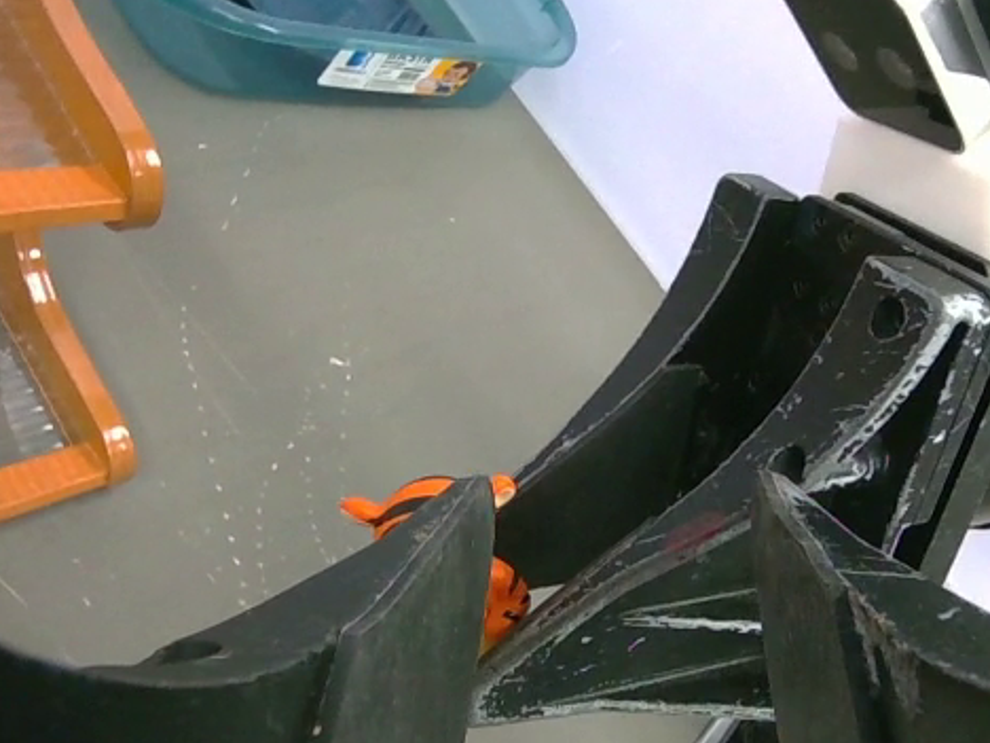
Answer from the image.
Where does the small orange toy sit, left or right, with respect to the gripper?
Left
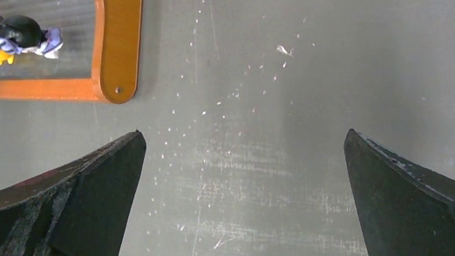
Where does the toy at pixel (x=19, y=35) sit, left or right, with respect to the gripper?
Left
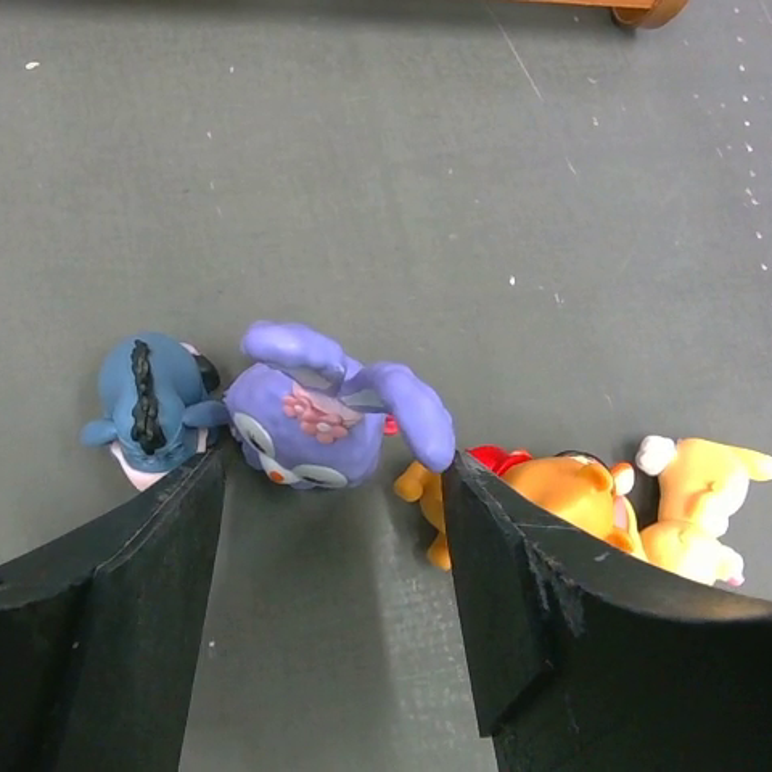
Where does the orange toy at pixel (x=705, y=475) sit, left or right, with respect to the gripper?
Right
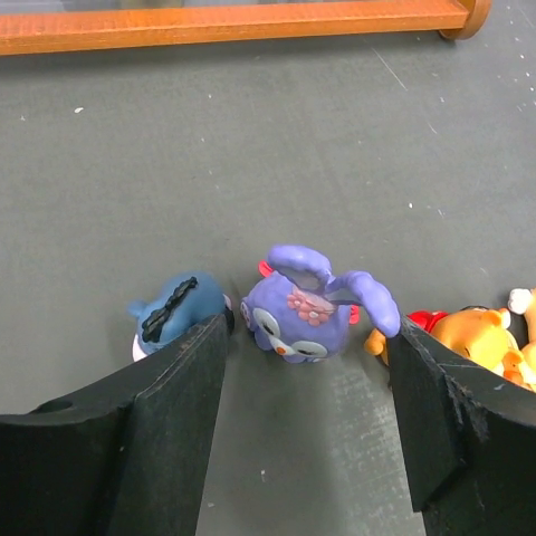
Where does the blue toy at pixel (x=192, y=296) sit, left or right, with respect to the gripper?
Left
